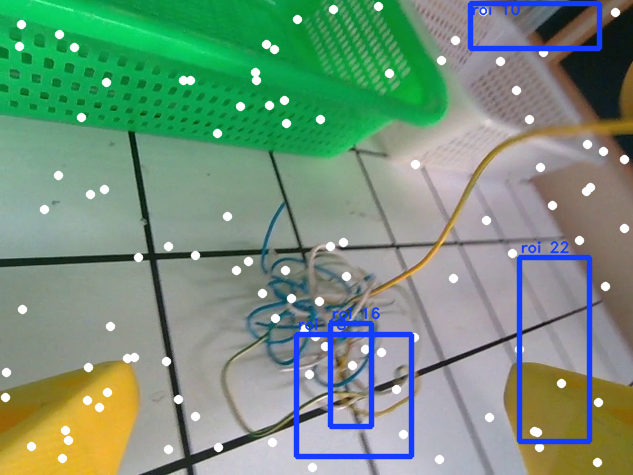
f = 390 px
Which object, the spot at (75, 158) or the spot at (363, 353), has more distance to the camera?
The spot at (363, 353)

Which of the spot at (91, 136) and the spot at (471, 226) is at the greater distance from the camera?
The spot at (471, 226)

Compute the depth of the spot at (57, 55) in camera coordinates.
6 in

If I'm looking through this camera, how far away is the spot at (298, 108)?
9 in

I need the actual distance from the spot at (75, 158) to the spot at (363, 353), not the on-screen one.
8 in

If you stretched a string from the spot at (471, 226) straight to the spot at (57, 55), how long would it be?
15 in

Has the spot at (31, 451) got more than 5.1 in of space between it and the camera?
No

